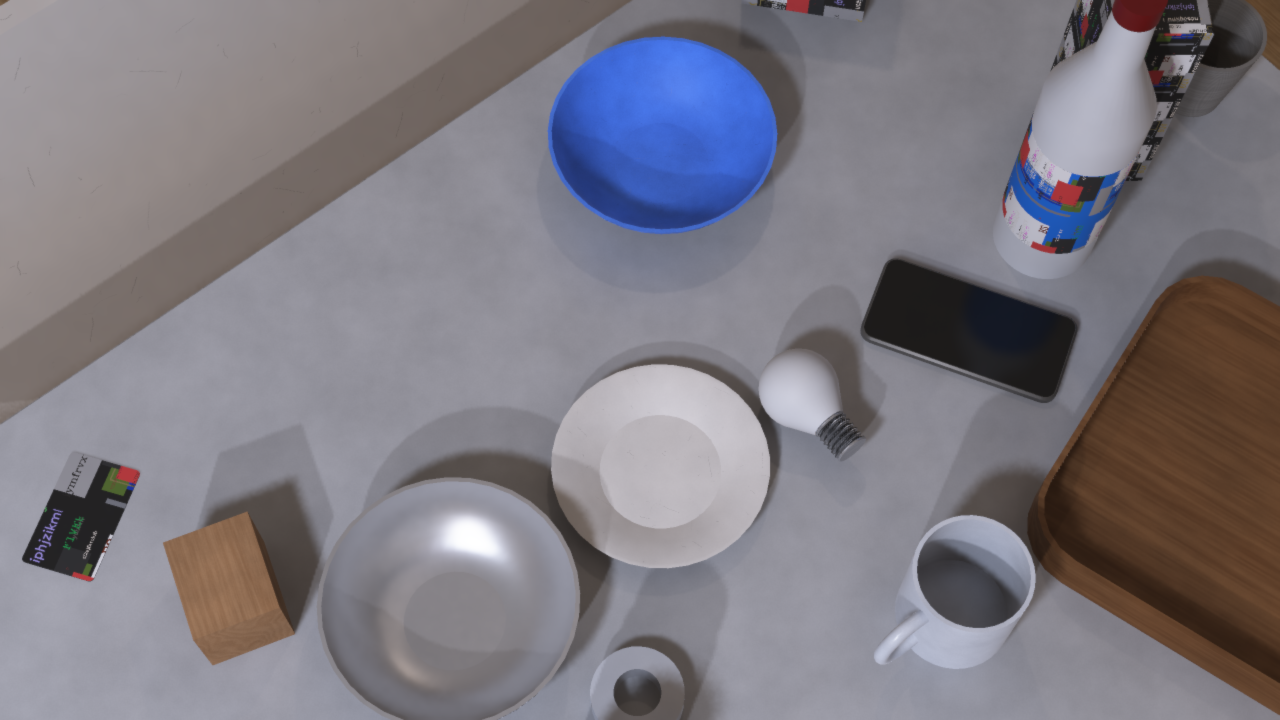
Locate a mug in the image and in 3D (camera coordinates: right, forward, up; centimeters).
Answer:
[962, 589], at (22.3, 126.5, -15.9)

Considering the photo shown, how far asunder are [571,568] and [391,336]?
244mm

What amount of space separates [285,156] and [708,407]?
464 mm

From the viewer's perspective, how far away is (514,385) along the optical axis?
133.3 centimetres

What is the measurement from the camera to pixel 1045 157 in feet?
4.077

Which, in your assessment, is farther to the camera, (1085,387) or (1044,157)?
(1085,387)

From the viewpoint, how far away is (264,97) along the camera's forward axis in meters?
1.459

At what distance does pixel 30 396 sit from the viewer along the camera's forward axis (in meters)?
1.554

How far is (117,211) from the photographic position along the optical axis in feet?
4.726

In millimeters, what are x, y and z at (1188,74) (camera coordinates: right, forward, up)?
(382, 1275, 199)

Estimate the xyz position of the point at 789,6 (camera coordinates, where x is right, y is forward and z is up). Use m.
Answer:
(0.120, 1.467, 0.283)

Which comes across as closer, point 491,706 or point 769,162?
point 491,706

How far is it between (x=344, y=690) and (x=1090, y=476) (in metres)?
0.543

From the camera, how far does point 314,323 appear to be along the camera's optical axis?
1.354 m

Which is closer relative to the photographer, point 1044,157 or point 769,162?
point 1044,157

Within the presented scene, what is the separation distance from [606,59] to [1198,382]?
0.503m

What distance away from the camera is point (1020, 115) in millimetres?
1432

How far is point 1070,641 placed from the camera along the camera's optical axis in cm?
125.4
